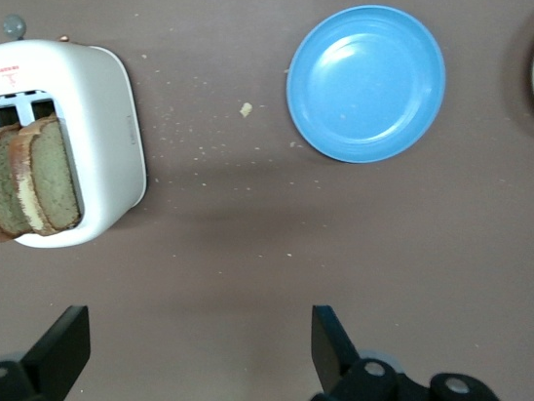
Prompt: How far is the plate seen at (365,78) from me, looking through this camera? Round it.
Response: roughly 50 centimetres

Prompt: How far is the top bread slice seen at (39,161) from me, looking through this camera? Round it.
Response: roughly 34 centimetres

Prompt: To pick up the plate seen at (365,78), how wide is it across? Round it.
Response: roughly 20 centimetres

